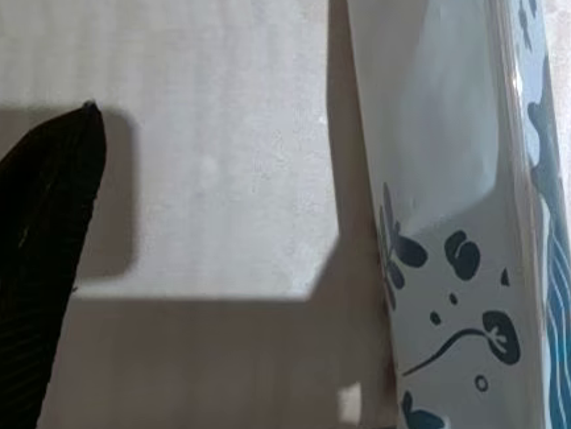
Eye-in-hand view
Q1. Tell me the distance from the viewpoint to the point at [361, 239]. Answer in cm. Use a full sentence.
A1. From the viewpoint of this photo, the point at [361, 239] is 24.9 centimeters away.

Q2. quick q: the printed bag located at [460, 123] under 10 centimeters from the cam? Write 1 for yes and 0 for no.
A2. 0

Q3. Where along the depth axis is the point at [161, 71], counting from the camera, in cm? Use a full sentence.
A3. The range from the camera to the point at [161, 71] is 23.7 centimeters.

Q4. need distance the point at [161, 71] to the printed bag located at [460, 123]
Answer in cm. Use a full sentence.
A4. The actual distance between the point at [161, 71] and the printed bag located at [460, 123] is close to 9.3 centimeters.

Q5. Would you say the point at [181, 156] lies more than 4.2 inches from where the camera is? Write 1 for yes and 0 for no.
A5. 1

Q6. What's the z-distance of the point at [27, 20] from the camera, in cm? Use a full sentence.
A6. Relative to the camera, the point at [27, 20] sits at a depth of 23.0 centimeters.

